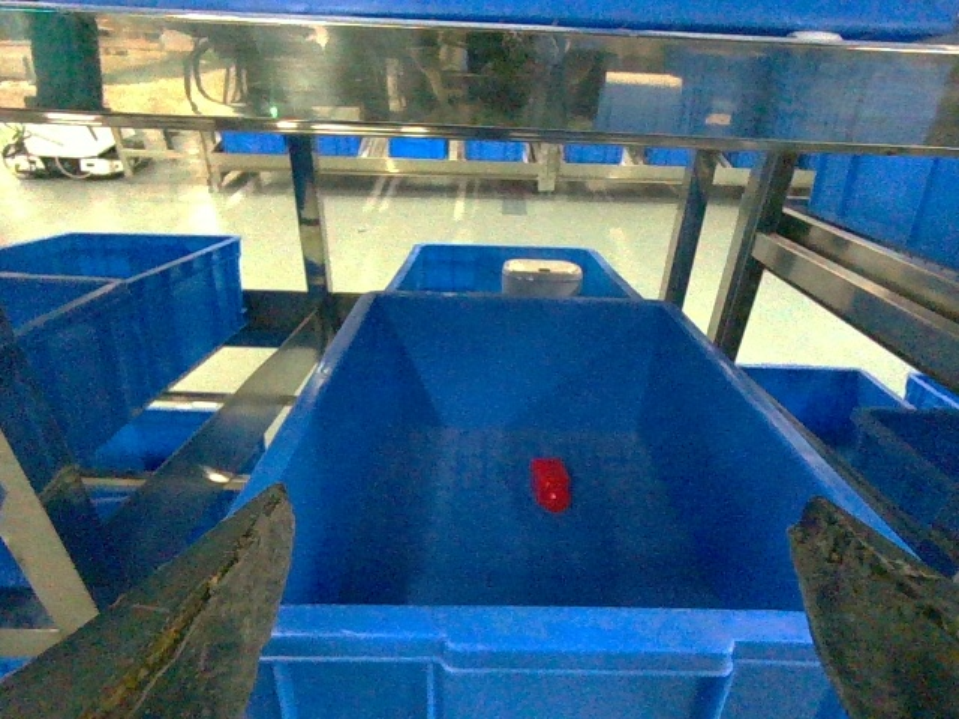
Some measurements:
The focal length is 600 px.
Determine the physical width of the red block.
3.8 centimetres

